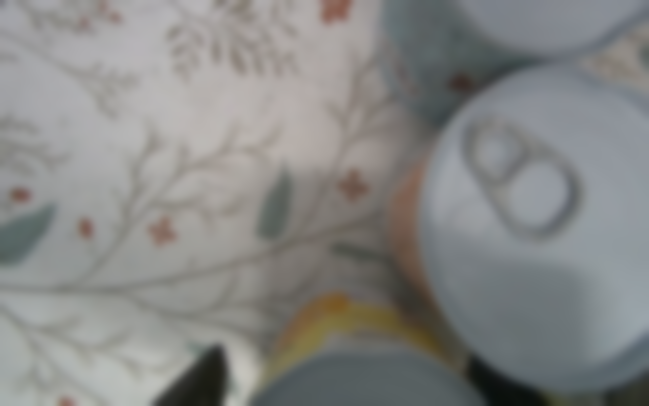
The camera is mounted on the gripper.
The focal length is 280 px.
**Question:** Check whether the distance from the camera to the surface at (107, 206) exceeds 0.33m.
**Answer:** nope

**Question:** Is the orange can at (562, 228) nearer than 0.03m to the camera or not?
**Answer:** nope

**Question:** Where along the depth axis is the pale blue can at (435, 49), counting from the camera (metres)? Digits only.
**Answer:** 0.085

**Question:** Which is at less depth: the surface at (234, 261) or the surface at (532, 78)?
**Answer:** surface at (532, 78)

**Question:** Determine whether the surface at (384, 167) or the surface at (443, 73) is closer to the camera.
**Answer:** surface at (443, 73)

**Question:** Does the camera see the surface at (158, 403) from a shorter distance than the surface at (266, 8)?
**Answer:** yep

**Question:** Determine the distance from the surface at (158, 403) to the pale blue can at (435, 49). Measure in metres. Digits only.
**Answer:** 0.119

